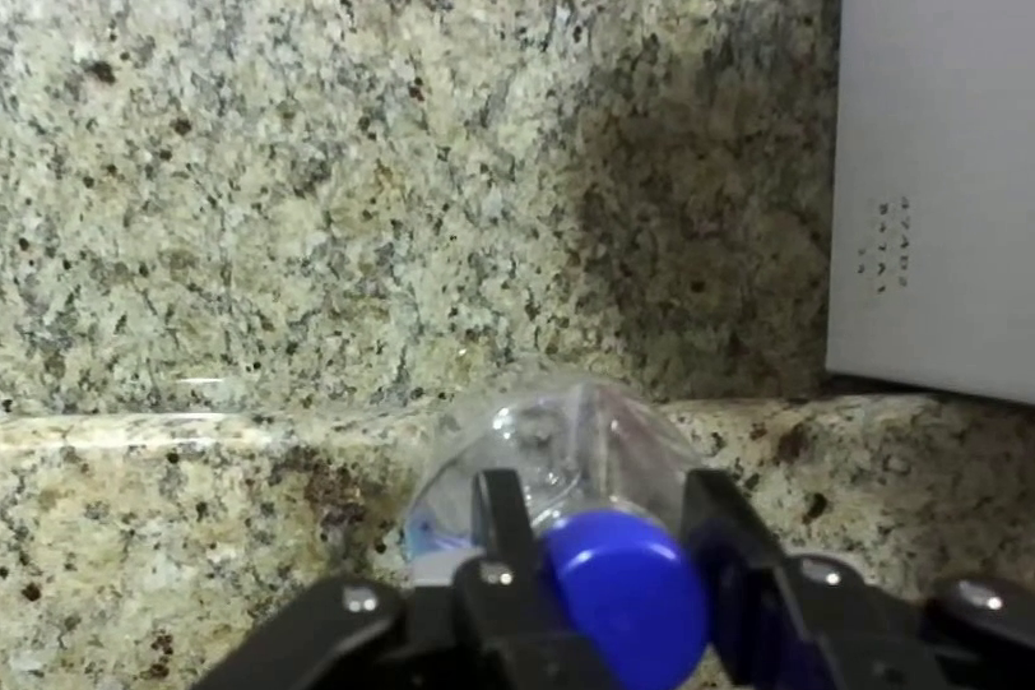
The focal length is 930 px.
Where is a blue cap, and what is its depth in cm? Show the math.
Position in the image: (625, 582)
Edges: (576, 514), (689, 675)
Size in pixels = sqrt((689 - 576)**2 + (675 - 514)**2) = 197 px
Actual size ~ 3.1 cm
Depth = focal length * actual size / size in pixels = 930 * 3.1 / 197 = 14.6 cm
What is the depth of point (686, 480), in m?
0.174
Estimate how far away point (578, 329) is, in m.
0.431
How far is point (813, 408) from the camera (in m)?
0.326
